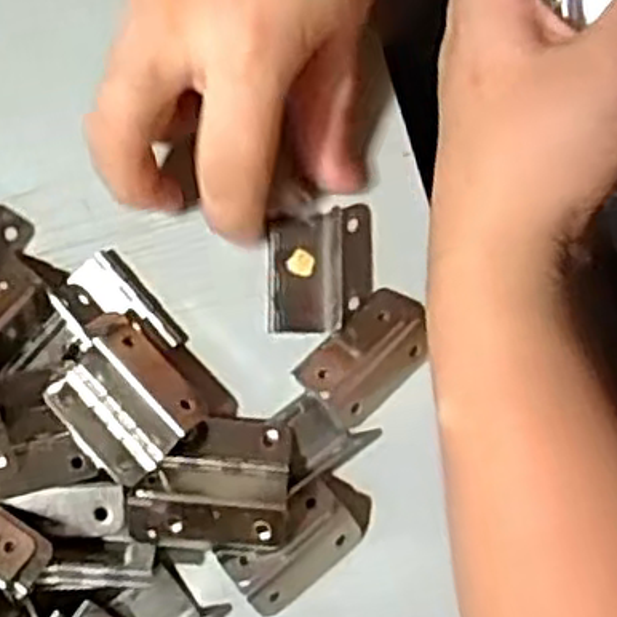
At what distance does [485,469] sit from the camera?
28.2 cm

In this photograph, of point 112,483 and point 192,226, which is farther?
point 192,226

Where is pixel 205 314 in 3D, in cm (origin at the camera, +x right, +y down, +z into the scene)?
(-3.5, 0.2, 33.1)

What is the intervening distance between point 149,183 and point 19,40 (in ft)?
0.29

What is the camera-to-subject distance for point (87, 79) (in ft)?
1.14

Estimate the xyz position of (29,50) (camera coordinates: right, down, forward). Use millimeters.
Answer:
(-100, -93, 348)

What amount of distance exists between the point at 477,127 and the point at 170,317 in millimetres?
114

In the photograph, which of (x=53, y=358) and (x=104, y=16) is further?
(x=104, y=16)

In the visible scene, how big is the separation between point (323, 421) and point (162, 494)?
0.06 metres

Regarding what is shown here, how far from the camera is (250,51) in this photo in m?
0.28

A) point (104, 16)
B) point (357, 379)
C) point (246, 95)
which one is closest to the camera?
point (246, 95)

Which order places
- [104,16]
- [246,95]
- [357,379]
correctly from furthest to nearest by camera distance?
[104,16]
[357,379]
[246,95]

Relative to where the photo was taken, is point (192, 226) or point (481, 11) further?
point (192, 226)

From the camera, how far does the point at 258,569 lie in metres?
0.31

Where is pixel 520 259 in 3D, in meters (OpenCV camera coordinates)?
(0.058, -0.014, 0.285)

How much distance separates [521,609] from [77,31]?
0.24 metres

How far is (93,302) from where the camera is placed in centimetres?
32.5

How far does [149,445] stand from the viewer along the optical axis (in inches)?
12.18

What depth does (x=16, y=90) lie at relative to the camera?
1.127ft

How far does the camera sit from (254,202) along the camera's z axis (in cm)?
30.0

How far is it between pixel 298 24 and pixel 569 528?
156 millimetres

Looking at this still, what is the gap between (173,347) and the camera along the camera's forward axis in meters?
0.32
